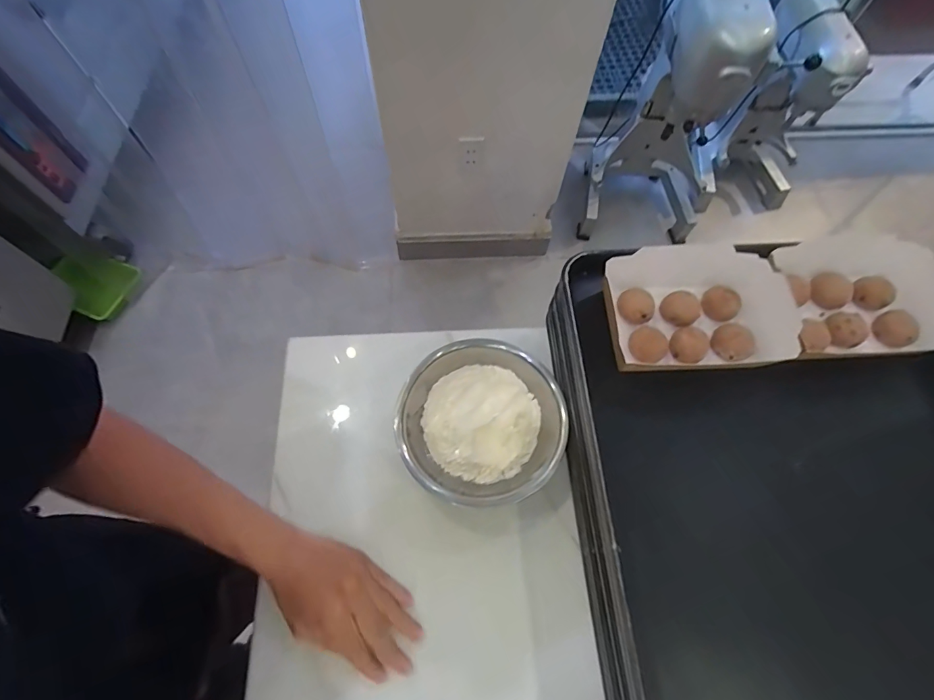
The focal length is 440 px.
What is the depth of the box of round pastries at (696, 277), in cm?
47.4
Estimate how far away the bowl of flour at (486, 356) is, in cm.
49.7
